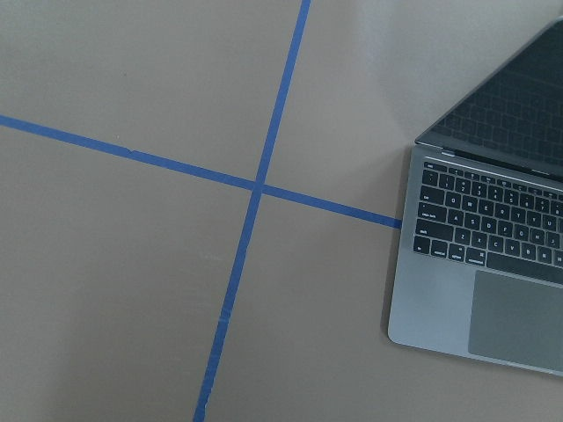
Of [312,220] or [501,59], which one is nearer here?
[312,220]

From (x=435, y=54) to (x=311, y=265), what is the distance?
0.293 meters

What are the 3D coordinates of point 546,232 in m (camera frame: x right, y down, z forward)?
(0.292, 0.022, 0.449)

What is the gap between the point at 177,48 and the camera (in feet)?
1.461

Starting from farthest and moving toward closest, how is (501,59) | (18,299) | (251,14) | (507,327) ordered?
(501,59) > (251,14) > (507,327) > (18,299)

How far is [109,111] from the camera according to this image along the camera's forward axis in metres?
0.422

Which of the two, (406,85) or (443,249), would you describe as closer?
(443,249)

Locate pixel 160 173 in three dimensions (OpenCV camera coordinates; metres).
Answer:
(-0.123, -0.040, 0.416)

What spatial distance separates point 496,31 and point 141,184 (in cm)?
46.2

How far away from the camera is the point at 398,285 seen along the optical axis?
0.417 m

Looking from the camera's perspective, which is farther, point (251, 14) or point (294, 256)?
point (251, 14)

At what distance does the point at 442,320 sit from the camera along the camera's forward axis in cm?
41.5

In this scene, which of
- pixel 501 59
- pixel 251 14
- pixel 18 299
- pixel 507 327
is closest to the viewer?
pixel 18 299

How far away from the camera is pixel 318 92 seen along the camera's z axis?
45.6cm

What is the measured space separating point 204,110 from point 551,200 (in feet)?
1.305

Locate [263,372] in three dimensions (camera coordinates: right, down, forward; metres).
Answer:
(-0.017, 0.153, 0.391)

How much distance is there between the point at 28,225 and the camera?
0.390 m

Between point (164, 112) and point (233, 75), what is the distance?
86 millimetres

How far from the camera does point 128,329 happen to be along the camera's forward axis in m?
0.384

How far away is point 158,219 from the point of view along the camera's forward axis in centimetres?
40.7

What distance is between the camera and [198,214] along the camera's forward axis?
413 millimetres

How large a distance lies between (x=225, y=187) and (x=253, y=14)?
0.678 feet

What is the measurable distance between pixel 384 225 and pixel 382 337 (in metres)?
0.115
